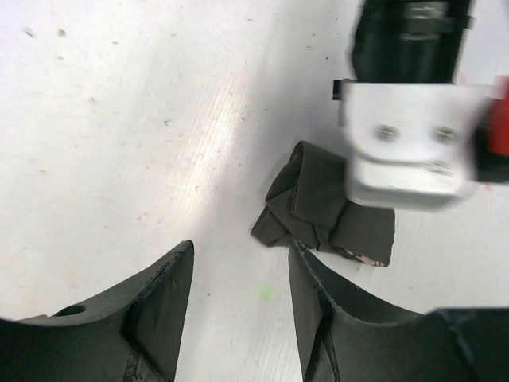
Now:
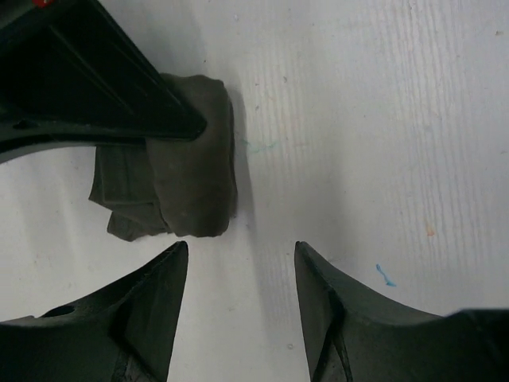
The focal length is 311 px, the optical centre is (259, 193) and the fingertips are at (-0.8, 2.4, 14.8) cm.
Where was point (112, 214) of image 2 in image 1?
[263, 215]
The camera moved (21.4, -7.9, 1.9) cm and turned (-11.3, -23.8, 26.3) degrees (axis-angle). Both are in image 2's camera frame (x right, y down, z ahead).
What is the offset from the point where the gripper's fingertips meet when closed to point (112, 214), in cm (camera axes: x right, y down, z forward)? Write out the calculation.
Match in image 1: (263, 215)
Lens distortion: small
With the camera's turn undone = (263, 215) rotated by (11.3, 23.8, -26.3) degrees = (393, 117)
Disparity in x = 393 - 112 = 281 px
Pixels from centre = 393 - 259 = 134 px
Depth = (focal length * move right - pixels from centre * move ahead) / disparity = (311 * 21.4 - 134 * 1.9) / 281 = (6655.4 - 254.6) / 281 = 6400.8 / 281 = 22.8 cm
Right of the camera = (x - centre x) * depth / focal length = (112 - 259) * 22.8 / 311 = -10.8 cm
Down from the camera = (y - centre y) * depth / focal length = (214 - 193) * 22.8 / 311 = 1.5 cm
Offset = (right, down, depth) - fingertips = (-10.8, 1.5, 22.8) - (-0.8, 2.4, 14.8) = (-10.0, -0.9, 8.0) cm
Between the fingers? no
